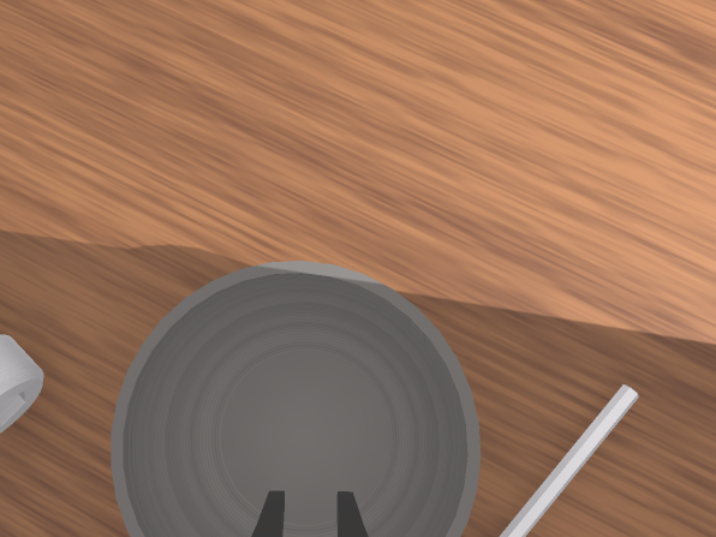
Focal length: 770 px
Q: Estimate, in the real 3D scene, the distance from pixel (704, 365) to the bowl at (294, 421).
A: 11 centimetres
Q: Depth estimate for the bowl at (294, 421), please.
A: 21 centimetres
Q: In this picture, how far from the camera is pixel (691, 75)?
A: 22 centimetres
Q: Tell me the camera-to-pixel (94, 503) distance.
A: 21 centimetres
